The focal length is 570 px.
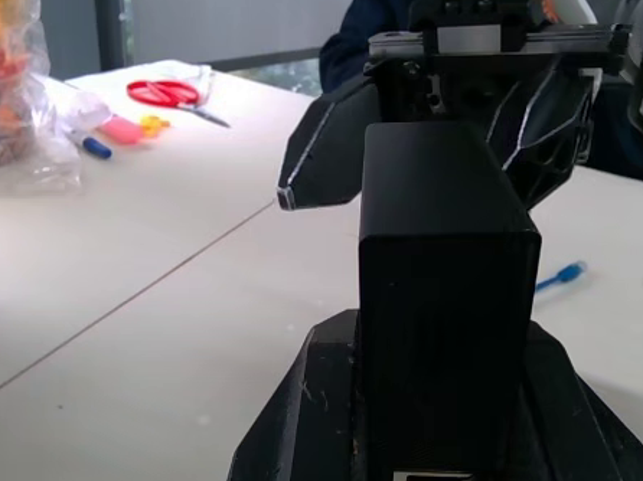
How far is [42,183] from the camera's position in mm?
481

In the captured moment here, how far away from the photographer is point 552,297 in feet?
1.365

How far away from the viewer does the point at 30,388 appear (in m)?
0.291

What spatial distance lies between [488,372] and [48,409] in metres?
0.268

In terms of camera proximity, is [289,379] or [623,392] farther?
[623,392]

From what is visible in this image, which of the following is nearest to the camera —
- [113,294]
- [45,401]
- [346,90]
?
[346,90]

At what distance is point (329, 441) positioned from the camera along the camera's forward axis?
62 mm

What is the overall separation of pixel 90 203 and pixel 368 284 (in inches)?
17.70

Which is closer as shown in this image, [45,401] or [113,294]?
[45,401]

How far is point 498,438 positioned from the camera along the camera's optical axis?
2.78 inches

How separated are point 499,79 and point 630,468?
125 millimetres

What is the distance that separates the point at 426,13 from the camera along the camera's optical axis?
6.57 inches

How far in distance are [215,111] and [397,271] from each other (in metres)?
0.676

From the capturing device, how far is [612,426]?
0.211ft

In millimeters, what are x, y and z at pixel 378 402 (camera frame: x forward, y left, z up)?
(71, -7, -21)

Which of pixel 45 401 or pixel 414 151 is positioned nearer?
pixel 414 151

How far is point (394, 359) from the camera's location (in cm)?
6.8

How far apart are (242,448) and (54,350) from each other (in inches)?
11.56

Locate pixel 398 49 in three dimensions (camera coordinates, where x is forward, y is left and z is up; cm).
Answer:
(16.8, -2.3, 5.5)

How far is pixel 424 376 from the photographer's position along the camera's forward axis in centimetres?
6.9

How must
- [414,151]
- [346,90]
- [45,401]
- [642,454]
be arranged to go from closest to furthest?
[642,454] → [414,151] → [346,90] → [45,401]

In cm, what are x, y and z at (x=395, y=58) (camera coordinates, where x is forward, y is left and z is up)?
(16.8, -2.2, 5.3)

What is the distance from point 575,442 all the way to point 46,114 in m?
0.545
